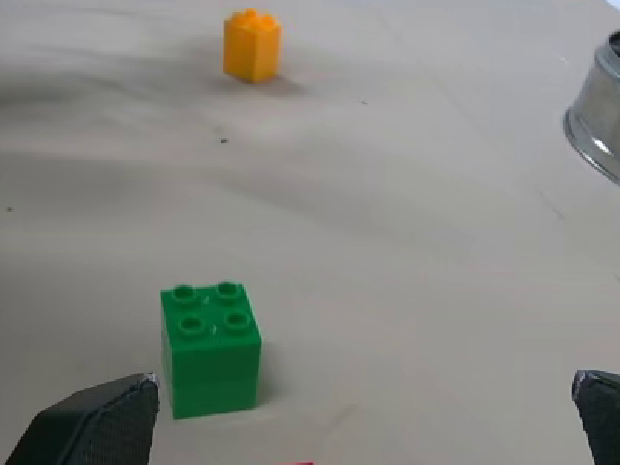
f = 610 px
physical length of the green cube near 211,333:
0.046m
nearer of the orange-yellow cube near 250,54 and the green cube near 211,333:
the green cube
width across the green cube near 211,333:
0.033m
